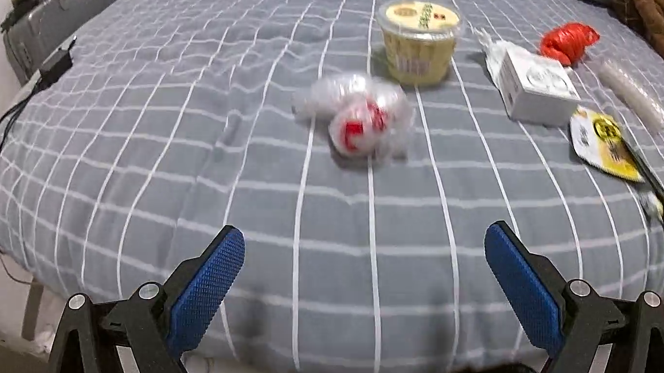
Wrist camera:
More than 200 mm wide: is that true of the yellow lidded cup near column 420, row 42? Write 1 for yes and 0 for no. 0
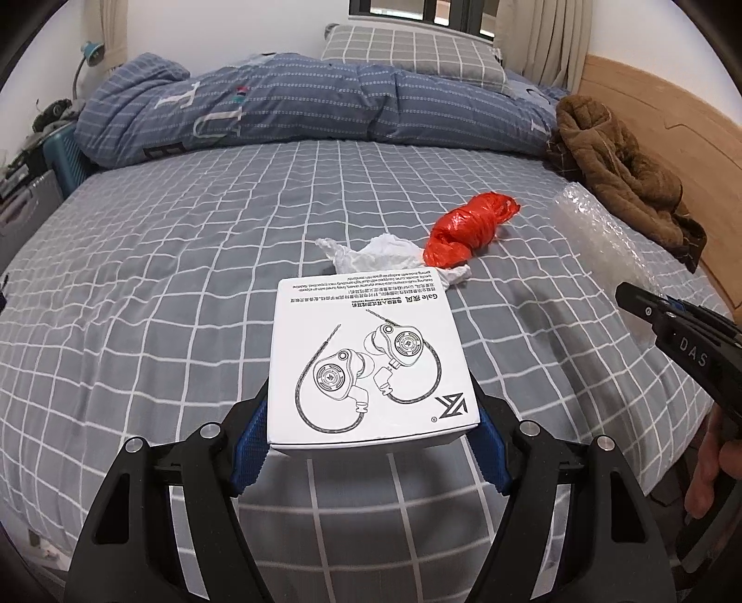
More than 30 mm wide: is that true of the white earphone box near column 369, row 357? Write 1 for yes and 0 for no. 1
